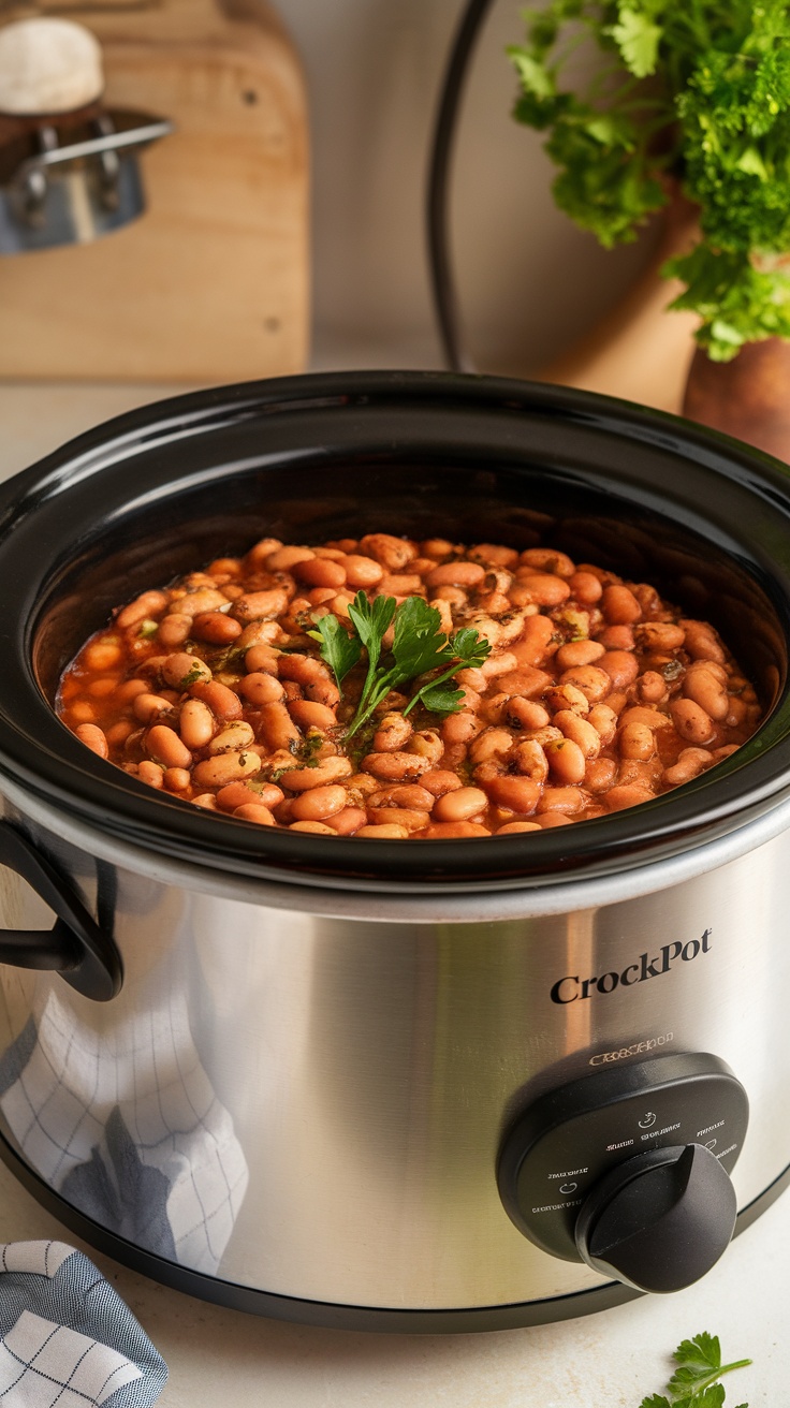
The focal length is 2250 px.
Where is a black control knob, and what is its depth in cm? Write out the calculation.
Position in the image: (630, 1168)
Opposite edges: (511, 1218), (748, 1117)
Span in pixels = sqrt((748 - 511)^2 + (1218 - 1117)^2) = 258 px
Actual span ≈ 7.2 cm
Depth = focal length * actual span / span in pixels = 2250 * 7.2 / 258 = 62.8 cm
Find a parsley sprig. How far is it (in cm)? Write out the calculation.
Position in the image: (403, 655)
Opposite edges: (307, 632), (481, 663)
Span in pixels = sqrt((481 - 307)^2 + (663 - 632)^2) = 177 px
Actual span ≈ 5.7 cm
Depth = focal length * actual span / span in pixels = 2250 * 5.7 / 177 = 72.5 cm
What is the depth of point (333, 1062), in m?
0.620
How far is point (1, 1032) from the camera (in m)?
0.703
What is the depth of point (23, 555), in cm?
70.6
